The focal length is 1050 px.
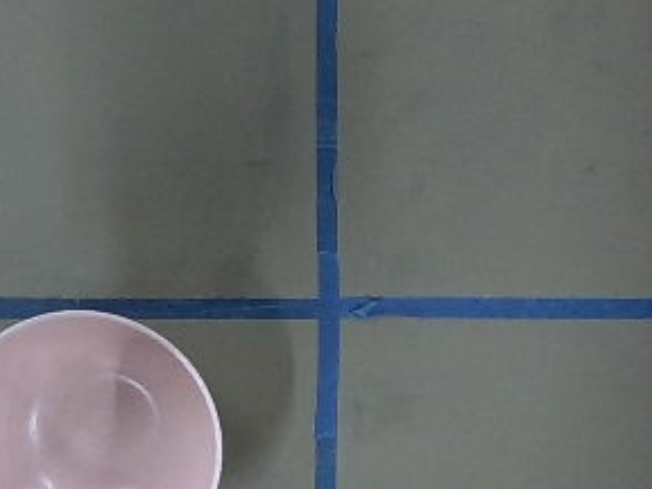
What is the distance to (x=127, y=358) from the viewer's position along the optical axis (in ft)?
1.634

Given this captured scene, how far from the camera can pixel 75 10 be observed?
495 millimetres

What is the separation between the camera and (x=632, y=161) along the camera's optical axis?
497 millimetres

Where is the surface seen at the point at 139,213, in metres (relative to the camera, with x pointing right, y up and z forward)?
(-0.088, 0.014, 0.499)

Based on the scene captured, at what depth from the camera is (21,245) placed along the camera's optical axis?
1.640 ft

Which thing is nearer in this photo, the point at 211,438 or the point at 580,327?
the point at 211,438

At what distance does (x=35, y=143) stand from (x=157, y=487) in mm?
172

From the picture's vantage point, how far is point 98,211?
1.638 feet

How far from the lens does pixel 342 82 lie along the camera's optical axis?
0.497 meters

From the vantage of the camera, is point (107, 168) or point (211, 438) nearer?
point (211, 438)

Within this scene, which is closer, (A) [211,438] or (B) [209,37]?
(A) [211,438]

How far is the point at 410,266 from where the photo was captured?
0.499 m

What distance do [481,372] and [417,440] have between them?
0.045 metres

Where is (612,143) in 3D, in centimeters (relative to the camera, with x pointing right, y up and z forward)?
(13.5, 4.8, 49.7)

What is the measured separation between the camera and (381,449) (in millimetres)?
502

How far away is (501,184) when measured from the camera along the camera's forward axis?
49.8 cm

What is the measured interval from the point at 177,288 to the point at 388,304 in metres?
0.100

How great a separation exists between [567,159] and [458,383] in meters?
0.118

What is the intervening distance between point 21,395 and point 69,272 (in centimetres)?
6.2

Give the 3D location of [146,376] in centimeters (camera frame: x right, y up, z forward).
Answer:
(-8.5, -6.3, 50.0)

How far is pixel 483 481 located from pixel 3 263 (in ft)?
0.824
